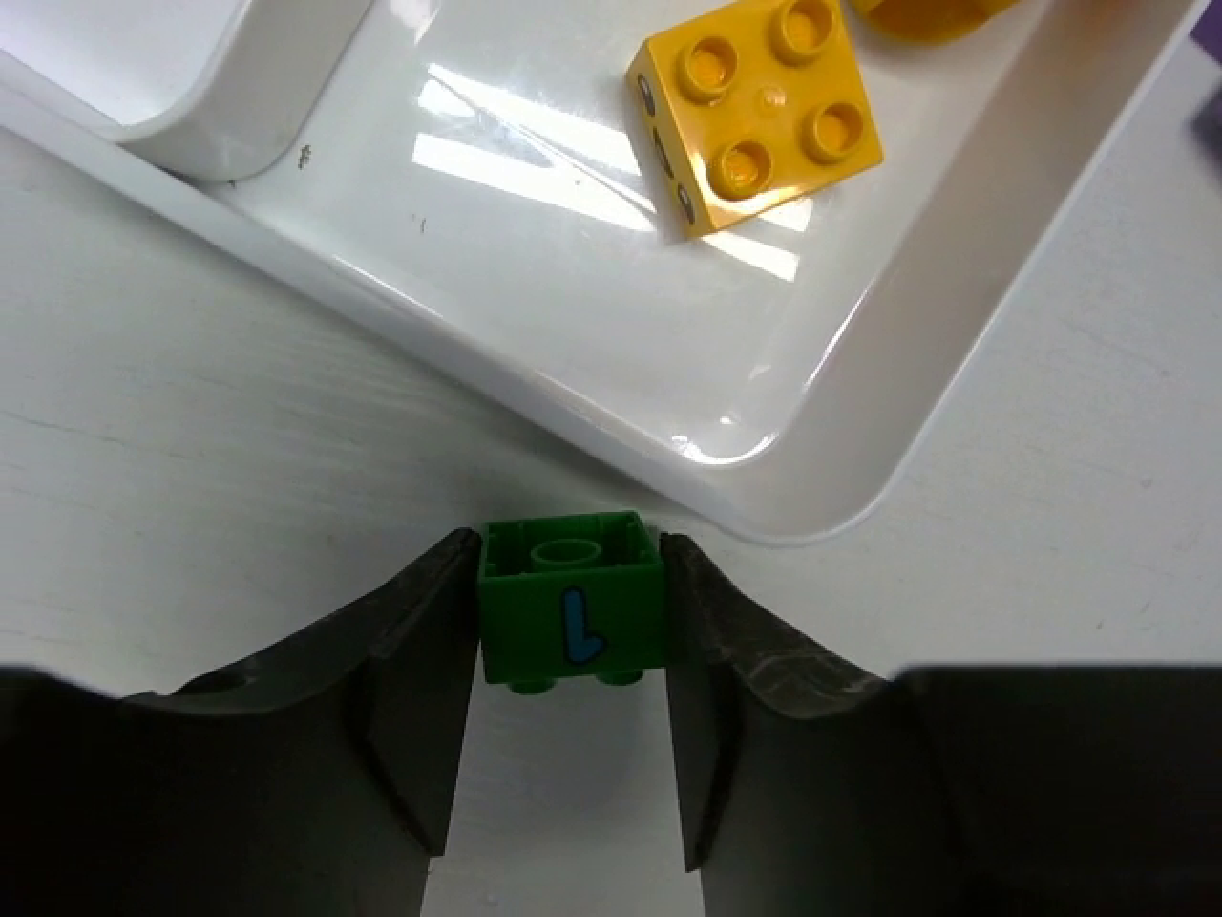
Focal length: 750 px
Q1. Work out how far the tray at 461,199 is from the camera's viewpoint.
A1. 5.3 inches.

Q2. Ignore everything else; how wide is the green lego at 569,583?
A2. 1.2 inches.

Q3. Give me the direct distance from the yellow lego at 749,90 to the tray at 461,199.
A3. 2.1 inches.

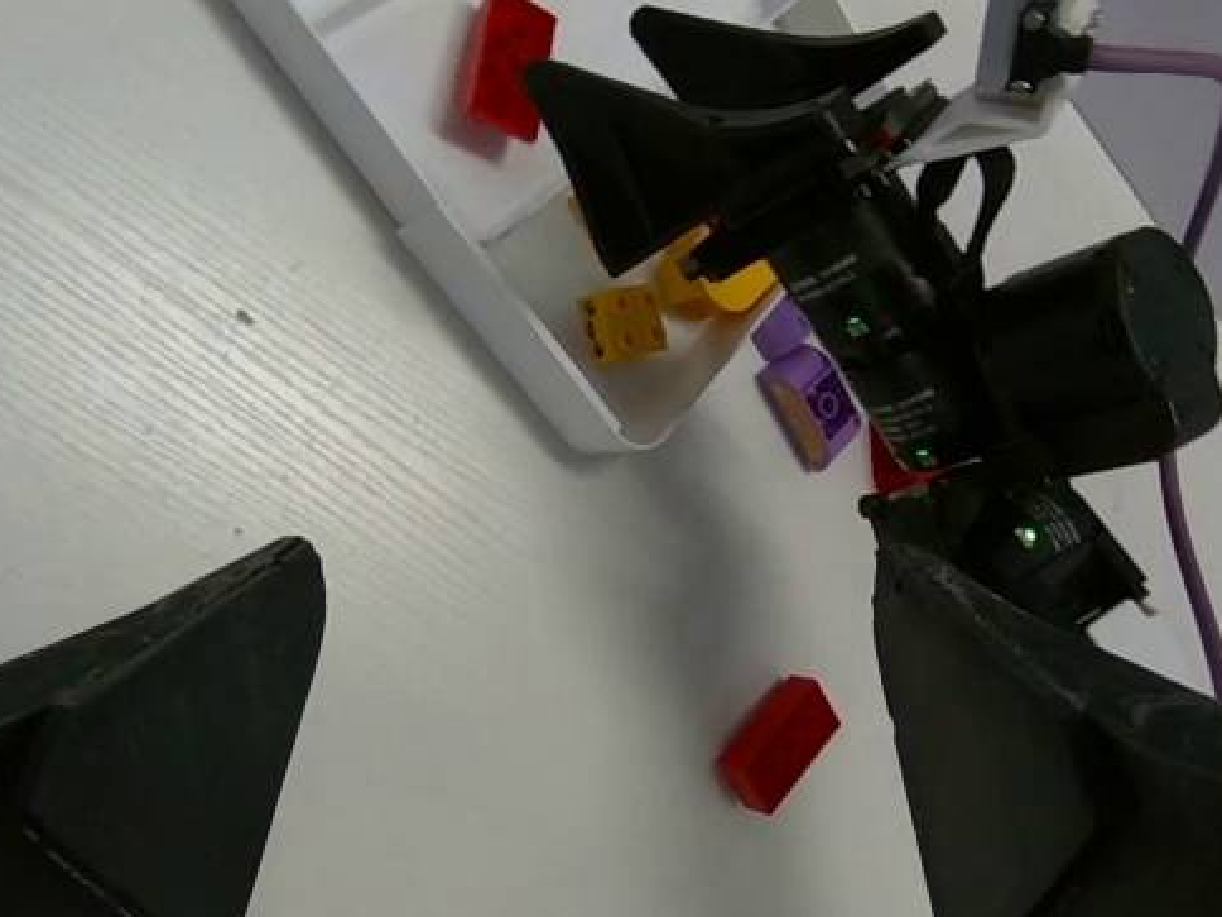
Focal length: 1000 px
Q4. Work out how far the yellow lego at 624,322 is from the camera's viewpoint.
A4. 17.7 inches.

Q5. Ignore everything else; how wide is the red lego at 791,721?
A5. 1.5 inches.

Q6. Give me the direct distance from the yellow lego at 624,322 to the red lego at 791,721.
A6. 8.4 inches.

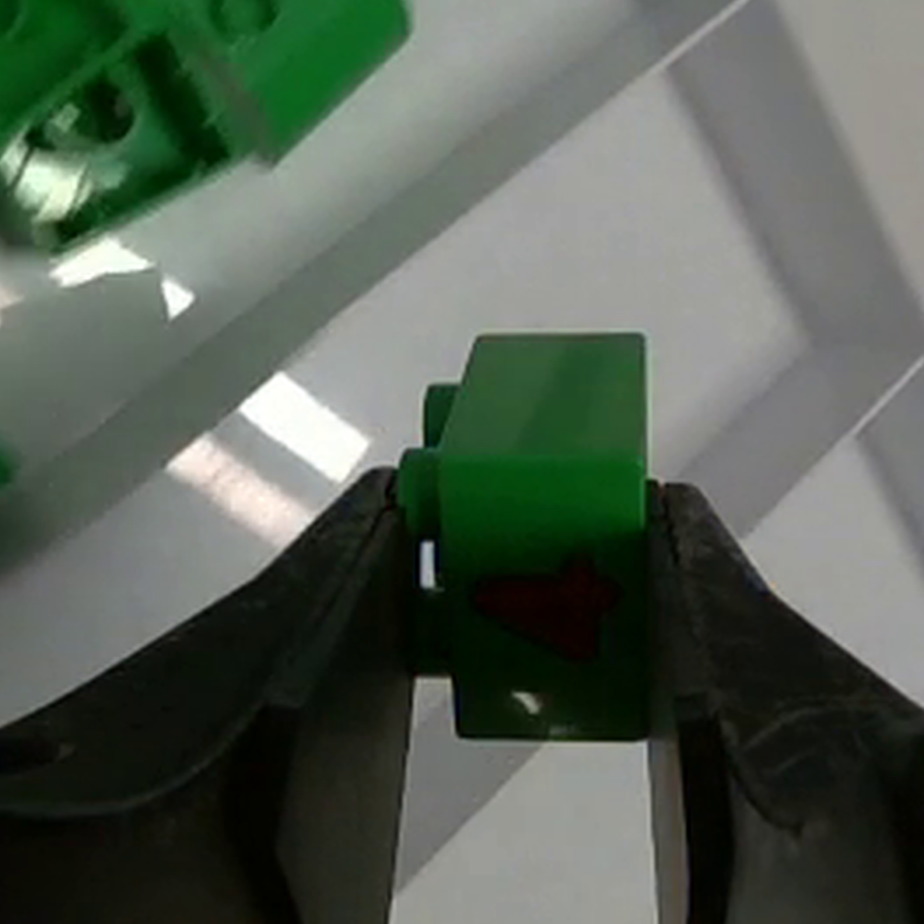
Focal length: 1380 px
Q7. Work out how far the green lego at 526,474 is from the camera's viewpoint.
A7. 5.1 inches.

